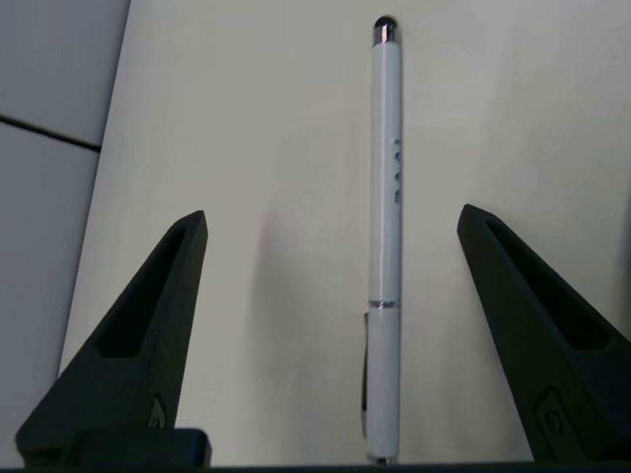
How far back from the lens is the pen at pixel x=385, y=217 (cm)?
13.8 cm.
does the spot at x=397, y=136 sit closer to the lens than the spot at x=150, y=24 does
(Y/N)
Y.
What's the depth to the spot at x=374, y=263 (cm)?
13.8 cm.
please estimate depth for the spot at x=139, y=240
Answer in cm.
18.0 cm.
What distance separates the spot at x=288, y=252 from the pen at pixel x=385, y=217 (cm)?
3.7 cm.
